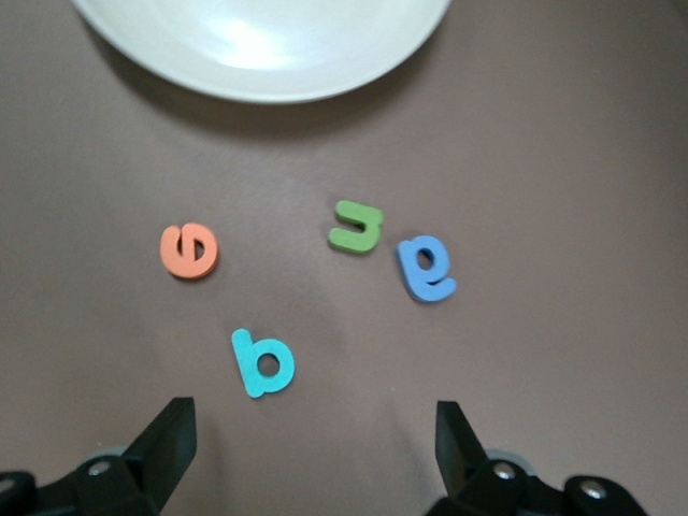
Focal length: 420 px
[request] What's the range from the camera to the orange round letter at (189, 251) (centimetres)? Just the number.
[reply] 19.4
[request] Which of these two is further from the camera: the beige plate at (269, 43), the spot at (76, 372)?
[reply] beige plate at (269, 43)
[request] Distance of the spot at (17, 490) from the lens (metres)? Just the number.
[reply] 0.097
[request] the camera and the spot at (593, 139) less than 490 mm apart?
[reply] yes
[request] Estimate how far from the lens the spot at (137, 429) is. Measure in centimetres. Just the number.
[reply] 18.7
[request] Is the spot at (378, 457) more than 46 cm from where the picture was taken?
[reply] no
